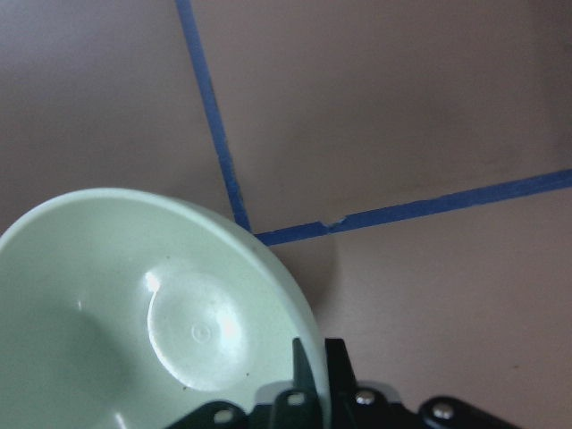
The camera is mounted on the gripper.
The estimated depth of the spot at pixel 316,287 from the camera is 27.4 centimeters.
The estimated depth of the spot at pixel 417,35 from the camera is 23.3 centimeters.
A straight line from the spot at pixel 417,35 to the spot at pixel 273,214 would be 13.8 centimeters long.
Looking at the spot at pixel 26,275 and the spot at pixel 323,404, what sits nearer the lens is the spot at pixel 323,404.
